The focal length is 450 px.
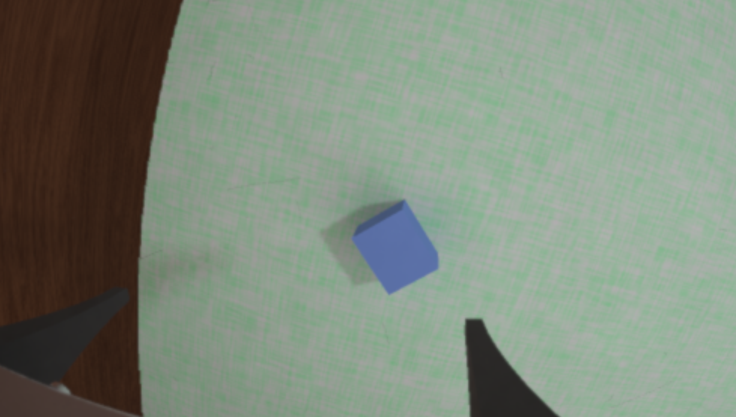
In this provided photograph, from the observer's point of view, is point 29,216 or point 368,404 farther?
point 29,216

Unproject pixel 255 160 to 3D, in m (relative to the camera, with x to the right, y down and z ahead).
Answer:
(-0.060, -0.025, 0.233)

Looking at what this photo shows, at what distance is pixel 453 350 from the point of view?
24.6cm

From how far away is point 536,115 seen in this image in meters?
0.207

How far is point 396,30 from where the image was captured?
207 mm

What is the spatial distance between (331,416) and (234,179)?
0.158 metres

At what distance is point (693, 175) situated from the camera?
0.202m

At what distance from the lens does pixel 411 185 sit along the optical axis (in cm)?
22.5

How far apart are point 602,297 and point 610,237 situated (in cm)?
3.6

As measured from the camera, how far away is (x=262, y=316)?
0.256 m

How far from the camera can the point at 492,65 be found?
205mm

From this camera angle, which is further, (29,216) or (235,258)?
(29,216)

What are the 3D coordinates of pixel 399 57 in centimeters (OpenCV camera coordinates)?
(1.4, -7.3, 21.0)

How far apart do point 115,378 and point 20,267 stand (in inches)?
17.74

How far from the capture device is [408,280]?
21.5cm

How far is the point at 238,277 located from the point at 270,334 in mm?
39
